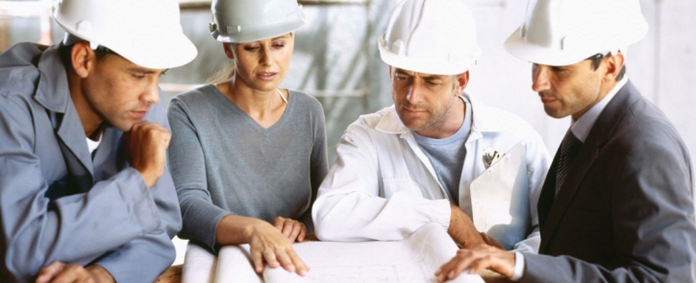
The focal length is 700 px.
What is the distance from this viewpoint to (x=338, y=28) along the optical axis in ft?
18.8

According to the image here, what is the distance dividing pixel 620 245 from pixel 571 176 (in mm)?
295

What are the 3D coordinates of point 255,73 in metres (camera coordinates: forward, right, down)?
(2.53, -0.33, -0.25)

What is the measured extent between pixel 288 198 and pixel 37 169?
988 millimetres

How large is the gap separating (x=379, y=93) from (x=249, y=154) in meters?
3.25

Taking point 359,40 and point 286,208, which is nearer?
point 286,208

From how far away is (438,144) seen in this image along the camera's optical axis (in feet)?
8.63

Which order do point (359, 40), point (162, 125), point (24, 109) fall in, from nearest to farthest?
1. point (24, 109)
2. point (162, 125)
3. point (359, 40)

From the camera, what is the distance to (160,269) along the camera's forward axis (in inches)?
80.8

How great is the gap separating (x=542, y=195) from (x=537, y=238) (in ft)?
0.73

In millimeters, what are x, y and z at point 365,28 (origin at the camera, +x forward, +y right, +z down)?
(5668, 143, -915)

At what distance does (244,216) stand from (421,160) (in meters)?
0.68

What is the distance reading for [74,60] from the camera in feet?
6.53

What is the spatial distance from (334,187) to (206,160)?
1.57 ft

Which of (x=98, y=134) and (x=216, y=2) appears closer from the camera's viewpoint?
(x=98, y=134)

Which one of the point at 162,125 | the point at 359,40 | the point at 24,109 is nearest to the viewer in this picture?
the point at 24,109

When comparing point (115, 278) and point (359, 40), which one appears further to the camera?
point (359, 40)

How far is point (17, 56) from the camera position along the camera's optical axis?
200 centimetres

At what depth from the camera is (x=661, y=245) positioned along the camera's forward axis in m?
1.74

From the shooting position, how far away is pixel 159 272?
6.72ft

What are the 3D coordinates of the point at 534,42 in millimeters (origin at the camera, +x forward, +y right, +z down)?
(2211, 585, -311)

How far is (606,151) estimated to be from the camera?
6.34 ft

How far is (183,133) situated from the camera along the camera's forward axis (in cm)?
249
